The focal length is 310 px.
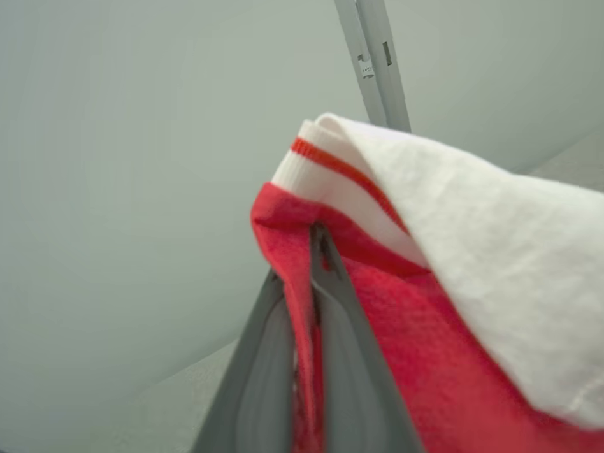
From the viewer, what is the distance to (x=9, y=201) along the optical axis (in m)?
0.41

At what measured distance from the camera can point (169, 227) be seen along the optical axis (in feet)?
1.64

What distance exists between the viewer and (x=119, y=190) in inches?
17.80

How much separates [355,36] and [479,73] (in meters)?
0.25

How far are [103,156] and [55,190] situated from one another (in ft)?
0.28

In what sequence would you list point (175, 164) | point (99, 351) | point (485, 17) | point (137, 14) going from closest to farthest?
1. point (137, 14)
2. point (175, 164)
3. point (485, 17)
4. point (99, 351)

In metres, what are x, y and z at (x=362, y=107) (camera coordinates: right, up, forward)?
(0.099, 0.194, 0.506)

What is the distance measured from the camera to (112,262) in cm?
49.8

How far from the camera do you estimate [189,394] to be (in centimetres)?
27.6

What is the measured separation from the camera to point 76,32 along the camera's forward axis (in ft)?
1.16

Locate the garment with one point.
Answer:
(446, 354)

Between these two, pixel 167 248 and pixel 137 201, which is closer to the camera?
pixel 137 201

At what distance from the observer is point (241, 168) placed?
0.49 m

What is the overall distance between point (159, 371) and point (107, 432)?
15.11 inches

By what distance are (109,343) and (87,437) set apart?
1.025ft

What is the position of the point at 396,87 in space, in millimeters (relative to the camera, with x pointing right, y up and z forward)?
(157, 231, 513)

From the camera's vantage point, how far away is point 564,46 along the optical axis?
56.9cm

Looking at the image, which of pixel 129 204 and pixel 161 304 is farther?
pixel 161 304
